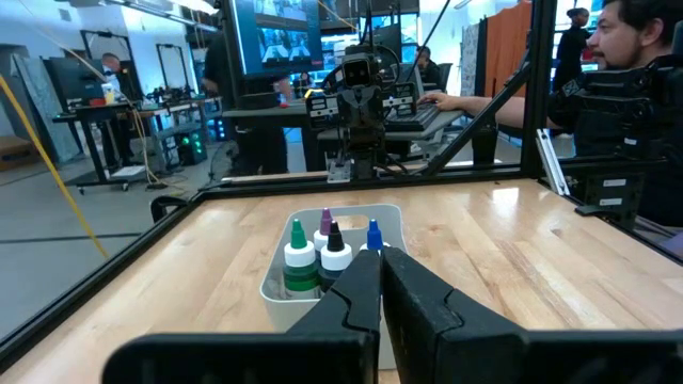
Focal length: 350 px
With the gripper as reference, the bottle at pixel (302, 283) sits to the left.
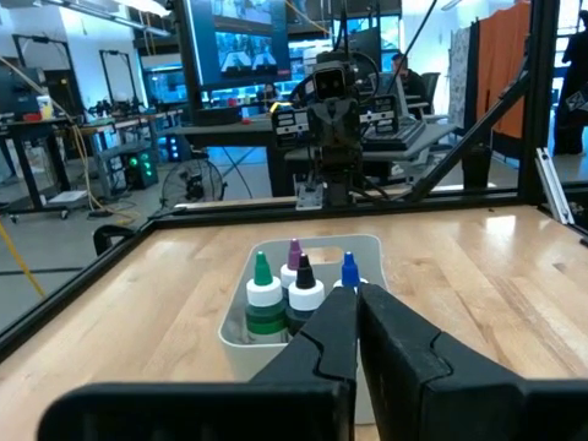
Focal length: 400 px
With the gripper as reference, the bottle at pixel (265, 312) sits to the left.
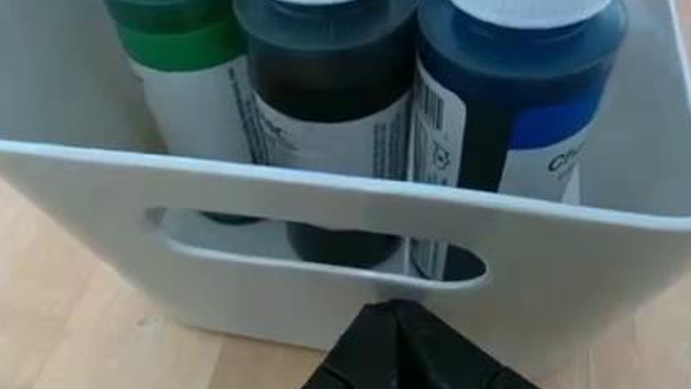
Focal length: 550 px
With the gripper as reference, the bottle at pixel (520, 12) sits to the right.
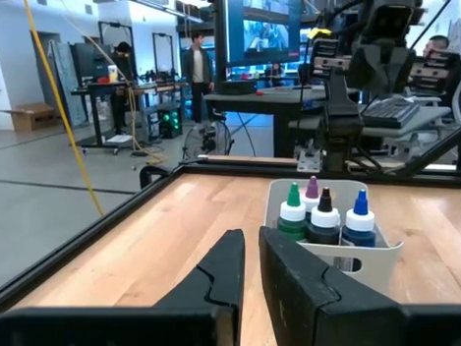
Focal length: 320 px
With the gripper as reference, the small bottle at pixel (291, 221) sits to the right.
